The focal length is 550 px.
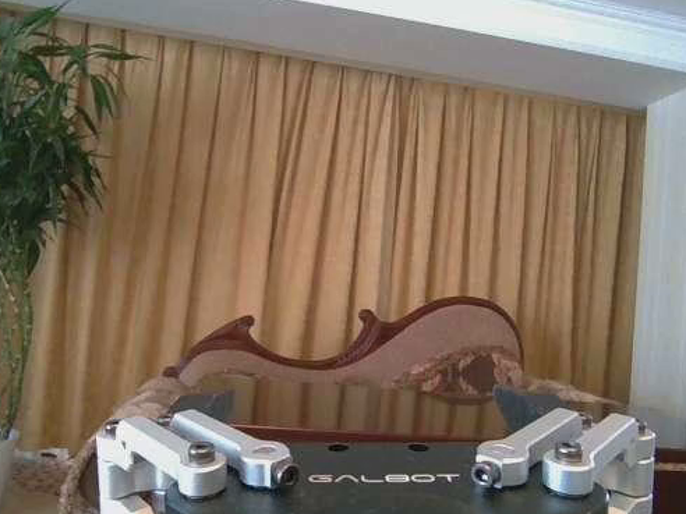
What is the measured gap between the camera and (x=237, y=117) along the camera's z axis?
307.1 centimetres

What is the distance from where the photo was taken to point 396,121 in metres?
3.263

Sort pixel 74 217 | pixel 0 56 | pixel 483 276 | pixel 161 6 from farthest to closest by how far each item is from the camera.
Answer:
pixel 483 276
pixel 74 217
pixel 161 6
pixel 0 56

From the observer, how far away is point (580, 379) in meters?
3.385

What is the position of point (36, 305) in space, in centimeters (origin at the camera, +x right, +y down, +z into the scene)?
(-156.8, 25.0, 278.1)

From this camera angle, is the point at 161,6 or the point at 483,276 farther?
the point at 483,276

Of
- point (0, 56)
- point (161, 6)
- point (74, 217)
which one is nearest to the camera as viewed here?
point (0, 56)

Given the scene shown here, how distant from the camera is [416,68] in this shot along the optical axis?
3.034m

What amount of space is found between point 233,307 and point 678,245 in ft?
7.640

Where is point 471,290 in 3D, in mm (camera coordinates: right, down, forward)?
(761, 199, 3260)

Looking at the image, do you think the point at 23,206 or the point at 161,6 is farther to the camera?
the point at 161,6

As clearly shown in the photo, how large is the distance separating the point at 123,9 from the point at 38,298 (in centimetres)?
150.0

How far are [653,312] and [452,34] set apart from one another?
177.0 centimetres

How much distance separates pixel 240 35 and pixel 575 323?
256.2 cm

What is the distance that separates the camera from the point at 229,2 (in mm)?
2440

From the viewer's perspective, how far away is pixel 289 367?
247.5 centimetres

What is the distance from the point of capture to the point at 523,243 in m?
3.408

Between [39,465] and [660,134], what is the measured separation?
3.695 metres

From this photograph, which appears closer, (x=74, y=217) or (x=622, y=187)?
(x=74, y=217)

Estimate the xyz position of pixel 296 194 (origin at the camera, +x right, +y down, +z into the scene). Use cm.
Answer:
(-26.6, -35.5, 312.8)

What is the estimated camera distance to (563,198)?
3430 millimetres

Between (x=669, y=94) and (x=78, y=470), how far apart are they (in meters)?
3.209

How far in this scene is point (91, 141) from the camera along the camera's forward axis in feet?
9.443
